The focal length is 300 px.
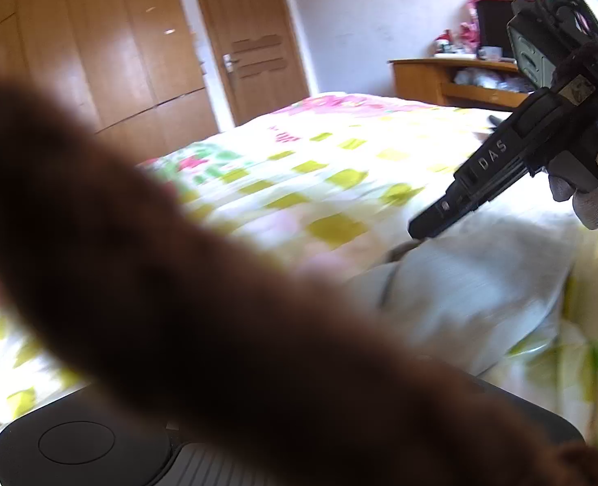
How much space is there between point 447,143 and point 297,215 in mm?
371

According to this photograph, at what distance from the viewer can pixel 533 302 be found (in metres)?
0.187

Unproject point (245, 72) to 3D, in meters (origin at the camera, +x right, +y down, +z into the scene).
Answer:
(-0.516, -1.688, 2.649)

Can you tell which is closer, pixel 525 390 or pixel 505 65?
pixel 525 390

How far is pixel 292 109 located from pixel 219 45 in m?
1.912

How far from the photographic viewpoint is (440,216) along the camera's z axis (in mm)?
184

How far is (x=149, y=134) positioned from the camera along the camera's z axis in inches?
78.20

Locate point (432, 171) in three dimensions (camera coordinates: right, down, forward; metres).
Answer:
(0.205, -0.113, 0.430)

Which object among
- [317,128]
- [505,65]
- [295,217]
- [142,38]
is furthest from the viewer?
[142,38]

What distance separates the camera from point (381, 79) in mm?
2249

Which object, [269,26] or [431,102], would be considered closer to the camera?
[431,102]

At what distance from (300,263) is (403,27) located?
2325 mm

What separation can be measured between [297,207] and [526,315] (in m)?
0.312

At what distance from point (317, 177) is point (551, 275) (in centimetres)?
38.6

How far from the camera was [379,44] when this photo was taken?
205.3cm

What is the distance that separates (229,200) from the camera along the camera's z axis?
0.504 meters

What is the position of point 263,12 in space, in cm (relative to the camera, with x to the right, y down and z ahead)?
(-33.7, -238.2, 246.3)

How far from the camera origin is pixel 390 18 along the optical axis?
1806 millimetres

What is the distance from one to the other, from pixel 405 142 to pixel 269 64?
9.061ft

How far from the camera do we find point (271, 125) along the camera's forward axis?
95.0 centimetres

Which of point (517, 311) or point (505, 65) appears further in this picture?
point (505, 65)

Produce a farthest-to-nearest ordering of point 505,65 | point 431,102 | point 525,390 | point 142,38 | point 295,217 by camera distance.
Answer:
point 142,38 → point 431,102 → point 505,65 → point 295,217 → point 525,390

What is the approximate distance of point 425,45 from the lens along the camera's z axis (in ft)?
5.592
